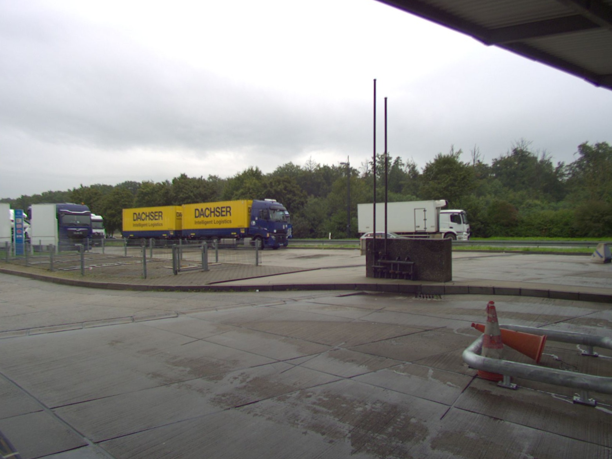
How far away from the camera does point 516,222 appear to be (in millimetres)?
41574

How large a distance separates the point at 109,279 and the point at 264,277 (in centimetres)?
449

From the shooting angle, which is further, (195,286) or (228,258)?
(228,258)

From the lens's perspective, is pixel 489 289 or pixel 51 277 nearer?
pixel 489 289

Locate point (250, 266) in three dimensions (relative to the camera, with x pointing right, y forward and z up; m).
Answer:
(-2.06, 14.39, -1.32)

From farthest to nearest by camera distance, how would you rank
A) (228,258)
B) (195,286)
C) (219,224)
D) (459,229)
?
(459,229)
(219,224)
(228,258)
(195,286)

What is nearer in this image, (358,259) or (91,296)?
(91,296)

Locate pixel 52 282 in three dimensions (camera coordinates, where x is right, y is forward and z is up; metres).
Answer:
(-7.84, 11.79, -1.59)

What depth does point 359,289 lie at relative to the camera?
9.57 meters

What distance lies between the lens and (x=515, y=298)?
8244 millimetres

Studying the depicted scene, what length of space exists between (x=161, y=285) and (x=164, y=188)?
54.4 metres

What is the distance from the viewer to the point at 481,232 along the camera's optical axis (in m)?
42.4

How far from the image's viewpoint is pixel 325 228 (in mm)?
51688

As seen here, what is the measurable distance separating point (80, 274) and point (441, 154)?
41595 mm

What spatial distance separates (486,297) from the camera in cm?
834

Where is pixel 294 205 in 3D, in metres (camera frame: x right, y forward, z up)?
(-1.62, 53.16, 3.18)

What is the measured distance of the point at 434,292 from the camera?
363 inches

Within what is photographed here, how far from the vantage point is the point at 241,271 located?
12887mm

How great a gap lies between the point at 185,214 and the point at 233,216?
19.3 ft

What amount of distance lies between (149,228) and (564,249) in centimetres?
3338

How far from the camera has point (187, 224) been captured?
3502 cm

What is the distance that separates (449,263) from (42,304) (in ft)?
30.5

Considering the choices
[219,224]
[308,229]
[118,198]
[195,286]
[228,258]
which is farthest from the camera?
[118,198]
